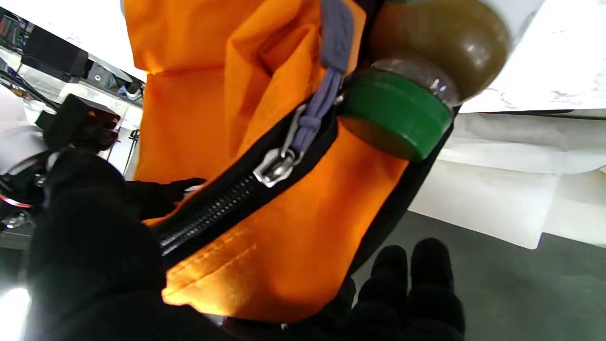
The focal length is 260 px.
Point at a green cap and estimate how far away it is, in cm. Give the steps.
Pixel: (392, 112)
Endpoints: (372, 145), (411, 81)
Apparent size = √((411 − 372)² + (145 − 81)²) = 75 px
Real size ≈ 2.5 cm
Depth = focal length × real size ÷ apparent size = 260 × 2.5 ÷ 75 = 8.7 cm
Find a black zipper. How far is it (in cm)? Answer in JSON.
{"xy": [236, 194], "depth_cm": 8.1}
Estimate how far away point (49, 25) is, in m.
0.624
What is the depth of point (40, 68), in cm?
90.9
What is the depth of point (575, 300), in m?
0.422
